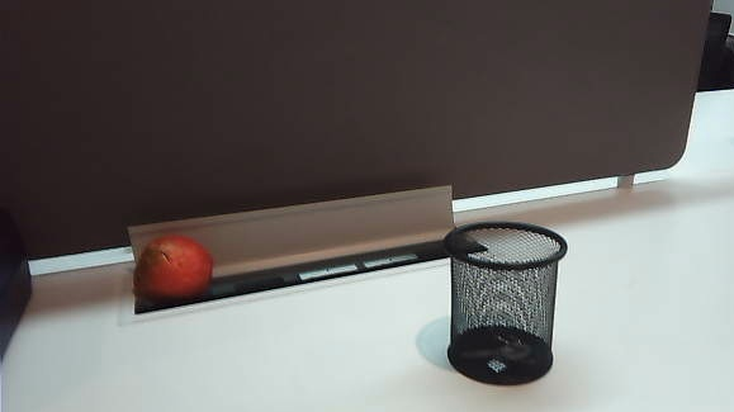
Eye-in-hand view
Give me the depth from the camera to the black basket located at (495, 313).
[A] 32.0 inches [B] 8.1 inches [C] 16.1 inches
C
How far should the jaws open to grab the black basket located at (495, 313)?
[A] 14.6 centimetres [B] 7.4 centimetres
B
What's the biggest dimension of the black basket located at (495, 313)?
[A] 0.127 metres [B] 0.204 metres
A
